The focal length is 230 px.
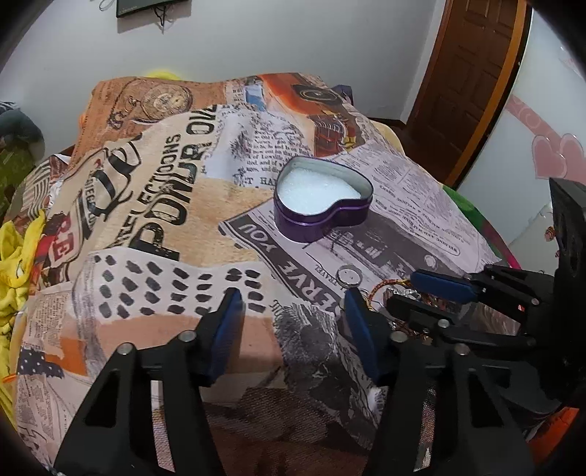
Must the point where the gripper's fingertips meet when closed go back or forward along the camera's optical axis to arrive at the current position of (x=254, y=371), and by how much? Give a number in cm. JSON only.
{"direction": "back", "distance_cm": 3.0}

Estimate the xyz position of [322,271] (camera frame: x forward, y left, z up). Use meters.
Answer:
(0.182, -0.024, -0.029)

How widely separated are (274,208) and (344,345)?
132 mm

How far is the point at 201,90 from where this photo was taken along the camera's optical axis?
0.541m

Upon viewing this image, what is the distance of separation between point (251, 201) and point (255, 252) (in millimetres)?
76

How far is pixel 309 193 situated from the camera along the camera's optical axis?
219 mm

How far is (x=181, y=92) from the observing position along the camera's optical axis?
0.408 metres

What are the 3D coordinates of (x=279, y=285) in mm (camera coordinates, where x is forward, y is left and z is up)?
(158, 10, -35)

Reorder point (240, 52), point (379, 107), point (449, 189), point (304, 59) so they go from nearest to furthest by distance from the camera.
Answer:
point (449, 189)
point (240, 52)
point (304, 59)
point (379, 107)

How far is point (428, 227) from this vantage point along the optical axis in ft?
0.742

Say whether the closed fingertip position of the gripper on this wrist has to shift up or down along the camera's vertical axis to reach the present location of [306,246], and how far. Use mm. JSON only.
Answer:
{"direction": "up", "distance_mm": 26}

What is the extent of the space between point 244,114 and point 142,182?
17.7 cm

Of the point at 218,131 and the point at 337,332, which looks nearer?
the point at 337,332

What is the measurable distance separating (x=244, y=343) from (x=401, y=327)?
114 mm

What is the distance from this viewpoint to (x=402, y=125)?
1.826 m

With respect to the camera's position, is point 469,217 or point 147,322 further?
point 469,217

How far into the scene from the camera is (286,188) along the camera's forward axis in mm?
221

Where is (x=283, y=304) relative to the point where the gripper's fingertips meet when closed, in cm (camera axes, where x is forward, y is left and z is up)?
(1.6, 0.6, -1.1)

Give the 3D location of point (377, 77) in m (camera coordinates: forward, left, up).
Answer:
(1.373, -0.667, 1.260)

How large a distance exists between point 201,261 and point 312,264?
0.089 m

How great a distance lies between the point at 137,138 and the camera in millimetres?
236

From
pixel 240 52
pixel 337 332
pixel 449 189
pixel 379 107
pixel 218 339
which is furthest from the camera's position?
pixel 379 107

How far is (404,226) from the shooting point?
0.223 metres

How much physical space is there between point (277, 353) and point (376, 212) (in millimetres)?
188

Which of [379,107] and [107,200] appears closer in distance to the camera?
[107,200]

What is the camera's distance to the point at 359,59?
120.3 centimetres

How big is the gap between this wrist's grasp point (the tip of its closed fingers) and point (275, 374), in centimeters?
4.8
